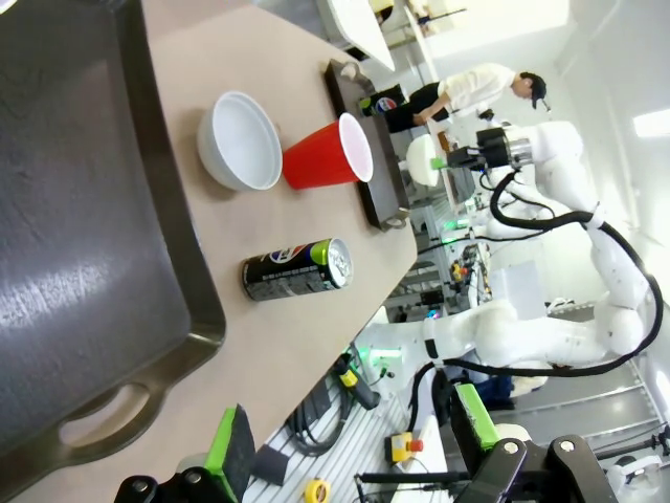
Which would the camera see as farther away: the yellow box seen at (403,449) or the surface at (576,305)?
the surface at (576,305)
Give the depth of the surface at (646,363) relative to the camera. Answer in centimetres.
329.8 centimetres
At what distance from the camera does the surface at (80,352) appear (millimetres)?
243 millimetres
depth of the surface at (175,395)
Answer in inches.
12.6 inches
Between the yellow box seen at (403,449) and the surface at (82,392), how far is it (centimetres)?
107.4 centimetres
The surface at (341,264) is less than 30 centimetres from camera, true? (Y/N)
N
